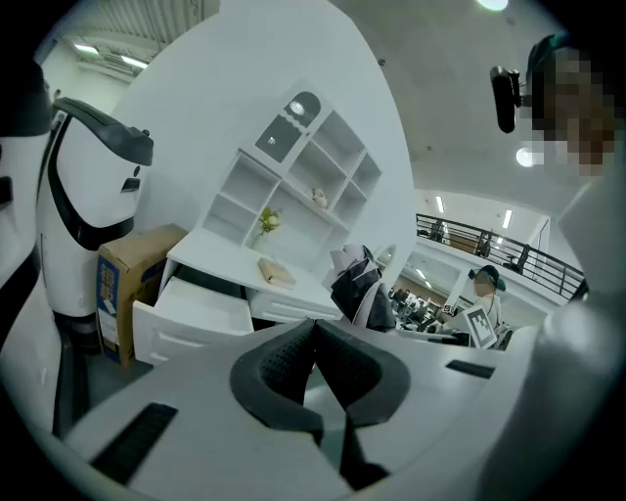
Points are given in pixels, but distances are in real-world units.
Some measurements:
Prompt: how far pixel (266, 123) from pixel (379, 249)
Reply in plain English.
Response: Around 1.87 m.

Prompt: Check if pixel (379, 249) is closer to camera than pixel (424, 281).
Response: yes

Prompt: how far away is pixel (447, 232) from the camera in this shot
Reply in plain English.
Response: 4.15 m, roughly.

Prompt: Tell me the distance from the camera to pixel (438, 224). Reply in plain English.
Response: I'd estimate 4.30 m.

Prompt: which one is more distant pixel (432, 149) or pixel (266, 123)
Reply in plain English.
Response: Pixel (432, 149) is farther.

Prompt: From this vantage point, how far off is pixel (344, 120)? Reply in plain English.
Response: Depth: 0.90 m.

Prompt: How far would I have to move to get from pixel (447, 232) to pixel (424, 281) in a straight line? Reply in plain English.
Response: Straight line: 2.44 m.

